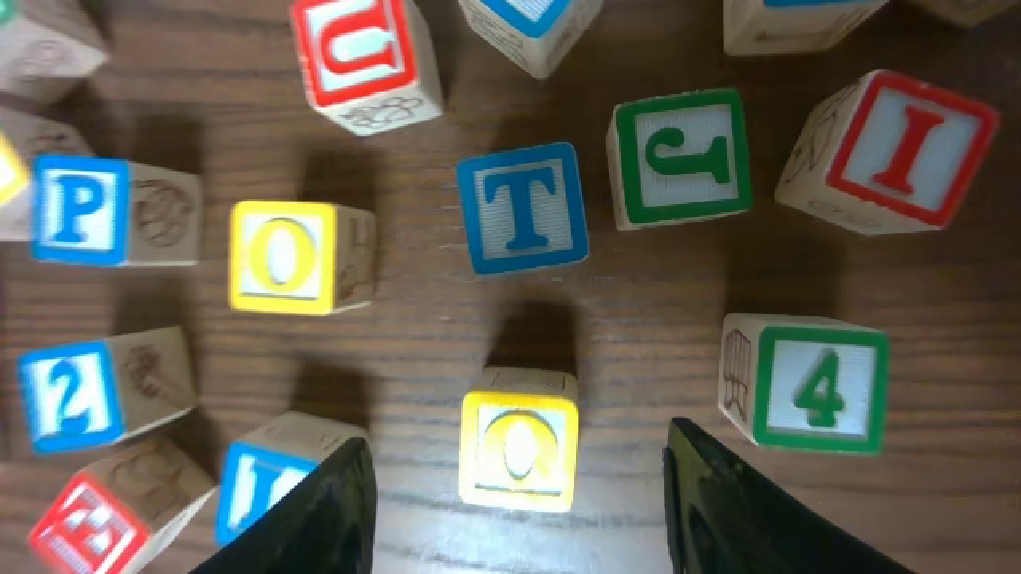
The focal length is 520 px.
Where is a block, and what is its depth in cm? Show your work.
Location: (895, 141)
Opposite edges: (858, 231), (917, 81)
Apparent size = √((917 − 858)² + (231 − 81)²) = 161 px
True size ≈ 3.9 cm
Depth = focal length × true size / apparent size = 520 × 3.9 / 161 = 12.6 cm
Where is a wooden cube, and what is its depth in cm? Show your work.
Location: (519, 407)
Opposite edges: (515, 509), (523, 369)
Apparent size = √((523 − 515)² + (509 − 369)²) = 140 px
True size ≈ 3.8 cm
Depth = focal length × true size / apparent size = 520 × 3.8 / 140 = 14.1 cm
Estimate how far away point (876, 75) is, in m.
0.12
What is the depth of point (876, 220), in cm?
13.2
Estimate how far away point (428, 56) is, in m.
0.15
